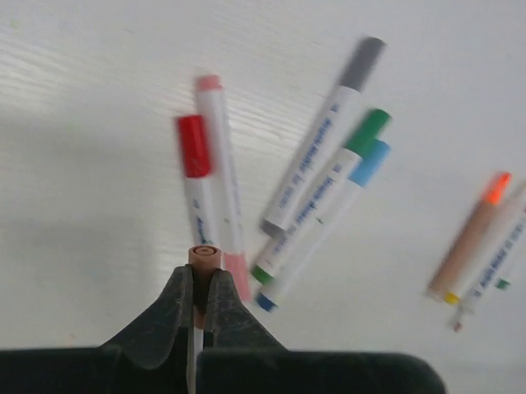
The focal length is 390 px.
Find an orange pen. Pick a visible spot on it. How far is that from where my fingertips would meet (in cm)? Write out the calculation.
Where the fingertips would meet: pixel (205, 276), depth ≈ 14.9 cm
Orange pen: pixel (467, 242), depth ≈ 28.2 cm
Forward = object depth − fingertip depth = 28.2 − 14.9 = 13.3 cm
Right of the fingertips ≈ 18.6 cm
Down from the fingertips ≈ -1.0 cm
Straight-line distance = √(forward² + right² + down²) = √(13.3² + 18.6² + (-1.0)²) = 22.9 cm
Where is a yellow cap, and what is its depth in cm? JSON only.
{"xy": [451, 298], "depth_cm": 29.4}
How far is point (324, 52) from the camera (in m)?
0.21
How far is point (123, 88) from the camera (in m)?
0.18
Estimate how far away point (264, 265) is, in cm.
22.5
